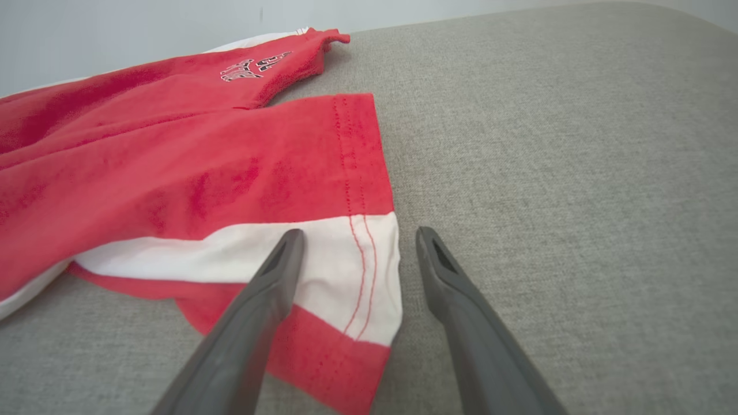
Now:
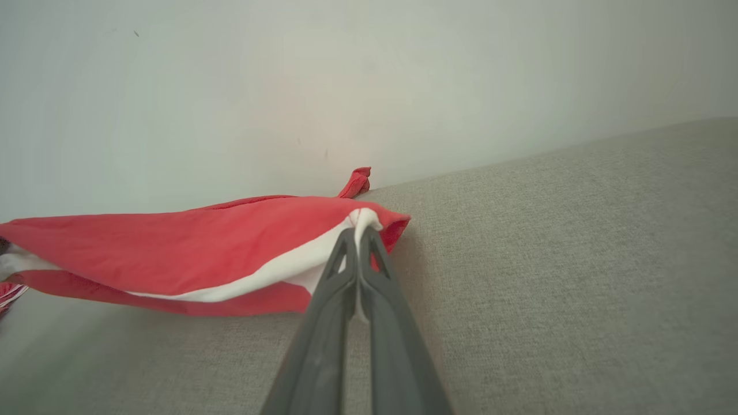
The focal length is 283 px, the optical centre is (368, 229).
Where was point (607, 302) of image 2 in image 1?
[499, 76]
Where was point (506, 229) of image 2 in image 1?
[431, 45]
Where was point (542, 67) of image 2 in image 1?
out of view
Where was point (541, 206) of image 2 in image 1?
[462, 31]
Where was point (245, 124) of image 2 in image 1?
out of view
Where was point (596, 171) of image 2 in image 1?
[512, 14]
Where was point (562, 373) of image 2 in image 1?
[458, 110]
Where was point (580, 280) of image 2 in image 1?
[482, 67]
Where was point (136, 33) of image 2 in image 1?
out of view
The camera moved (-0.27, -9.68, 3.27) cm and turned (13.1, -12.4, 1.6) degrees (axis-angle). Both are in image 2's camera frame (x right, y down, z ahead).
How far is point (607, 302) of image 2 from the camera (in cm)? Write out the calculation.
In image 1: (499, 76)
Lens distortion: small
Corrected for the turn = (499, 76) rotated by (-13.1, 12.4, -1.6) degrees = (561, 134)
Shift in y = 134 − 302 = -168 px
Pixels from centre = 134 − 229 = -95 px
Depth = (focal length × move down − pixels from centre × move ahead) / shift = (283 × (-9.68) − (-95) × 3.27) / (-168) = (-2739.44 − (-310.65)) / (-168) = -2428.79 / (-168) = 14.5 cm
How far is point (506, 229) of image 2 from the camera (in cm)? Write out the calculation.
In image 1: (431, 45)
Lens distortion: small
Corrected for the turn = (431, 45) rotated by (-13.1, 12.4, -1.6) degrees = (484, 115)
Shift in y = 115 − 229 = -114 px
Pixels from centre = 115 − 229 = -114 px
Depth = (focal length × move down − pixels from centre × move ahead) / shift = (283 × (-9.68) − (-114) × 3.27) / (-114) = (-2739.44 − (-372.78)) / (-114) = -2366.66 / (-114) = 20.8 cm
